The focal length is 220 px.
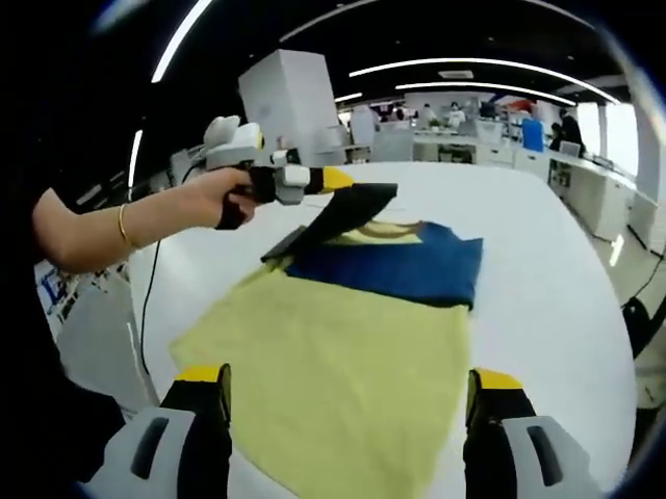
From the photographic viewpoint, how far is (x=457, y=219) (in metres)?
0.401

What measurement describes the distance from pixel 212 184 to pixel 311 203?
48.5 centimetres

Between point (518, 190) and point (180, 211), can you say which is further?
point (518, 190)

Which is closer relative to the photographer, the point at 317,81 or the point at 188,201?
the point at 188,201

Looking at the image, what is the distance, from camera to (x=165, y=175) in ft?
12.801

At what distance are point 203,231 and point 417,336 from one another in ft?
2.819

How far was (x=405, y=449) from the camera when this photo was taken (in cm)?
12.3

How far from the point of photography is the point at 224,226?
0.222 m

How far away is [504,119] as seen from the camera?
137.39 inches

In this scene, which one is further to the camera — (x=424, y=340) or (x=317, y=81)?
(x=317, y=81)

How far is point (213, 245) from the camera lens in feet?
1.863

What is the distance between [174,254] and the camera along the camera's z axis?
2.042 feet

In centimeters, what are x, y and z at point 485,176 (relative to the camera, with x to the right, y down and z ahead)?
(50.8, -33.3, 63.1)

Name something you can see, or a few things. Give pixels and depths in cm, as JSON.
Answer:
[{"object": "white box", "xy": [290, 99], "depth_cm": 221.5}, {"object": "yellow template", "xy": [333, 370], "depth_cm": 20.0}, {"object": "navy garment", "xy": [401, 265], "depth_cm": 30.9}]

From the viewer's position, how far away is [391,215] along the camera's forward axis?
0.467 meters

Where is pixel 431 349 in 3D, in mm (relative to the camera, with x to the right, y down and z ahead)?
(85, 81, 196)

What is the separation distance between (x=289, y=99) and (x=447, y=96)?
492.0 centimetres

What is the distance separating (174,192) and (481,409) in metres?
0.287
